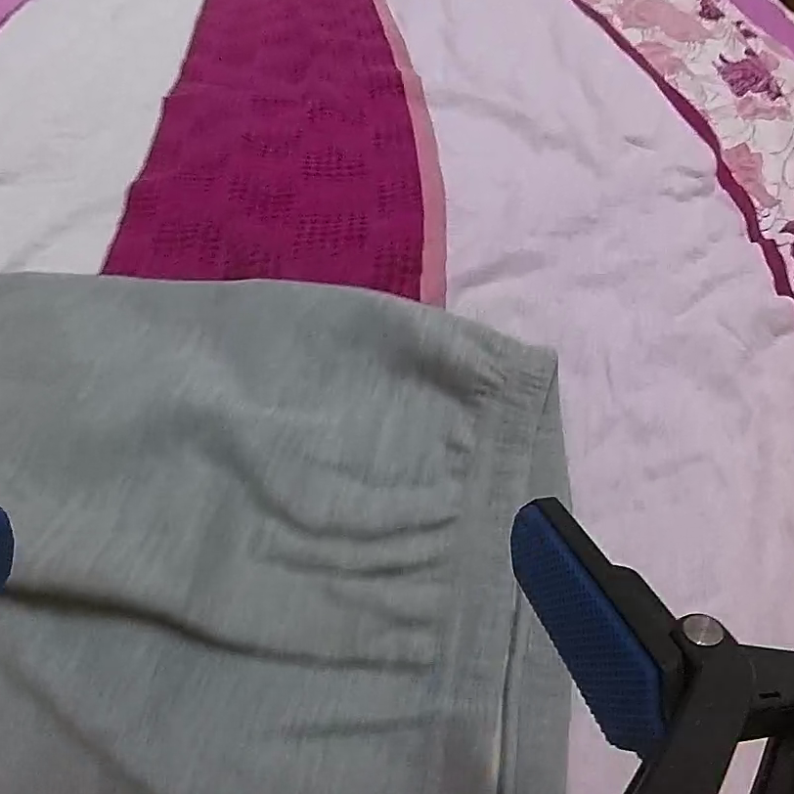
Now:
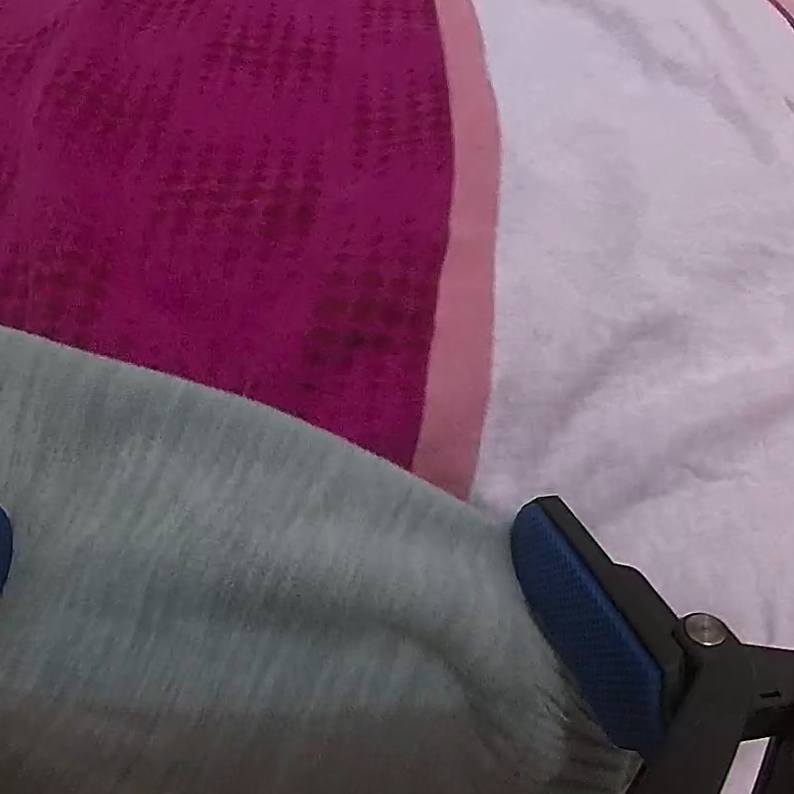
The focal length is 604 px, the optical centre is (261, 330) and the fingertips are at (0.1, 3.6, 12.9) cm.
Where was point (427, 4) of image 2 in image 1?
[410, 132]
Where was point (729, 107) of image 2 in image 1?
[585, 157]
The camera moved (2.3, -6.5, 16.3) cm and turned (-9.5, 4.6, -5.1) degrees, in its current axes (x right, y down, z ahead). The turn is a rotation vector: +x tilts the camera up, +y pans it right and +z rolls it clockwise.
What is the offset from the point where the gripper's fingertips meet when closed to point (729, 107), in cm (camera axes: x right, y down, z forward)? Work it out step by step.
Same point in image 1: (585, 157)
Lens distortion: too large to triangulate
Depth ≈ 14.8 cm
Right of the camera ≈ 15.9 cm
Down from the camera ≈ -7.6 cm
Offset = (right, down, depth) - fingertips = (15.9, -7.6, 14.8) - (0.1, 3.6, 12.9) = (15.8, -11.2, 1.9) cm
Would closing now pinch that exact spot? no
